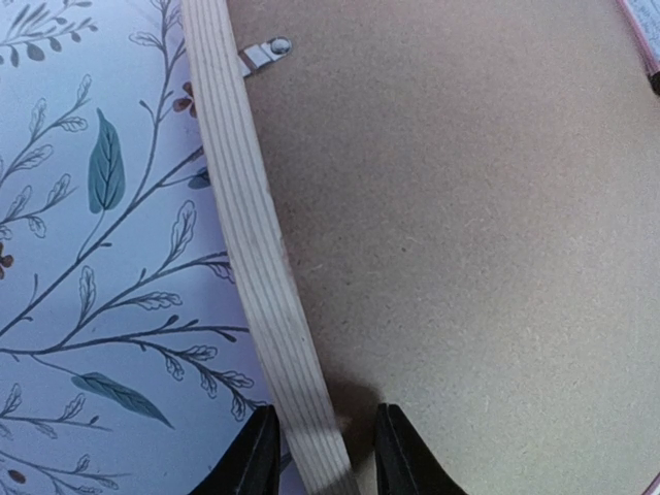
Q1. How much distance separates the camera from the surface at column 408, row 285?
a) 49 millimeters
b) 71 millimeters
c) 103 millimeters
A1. c

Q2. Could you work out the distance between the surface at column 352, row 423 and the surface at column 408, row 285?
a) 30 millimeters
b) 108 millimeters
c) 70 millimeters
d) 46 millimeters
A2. d

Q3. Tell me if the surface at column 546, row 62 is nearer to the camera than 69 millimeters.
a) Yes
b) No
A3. b

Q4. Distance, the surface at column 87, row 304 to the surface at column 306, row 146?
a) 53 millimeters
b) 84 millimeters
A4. b

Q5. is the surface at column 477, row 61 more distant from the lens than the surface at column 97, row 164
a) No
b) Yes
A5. b

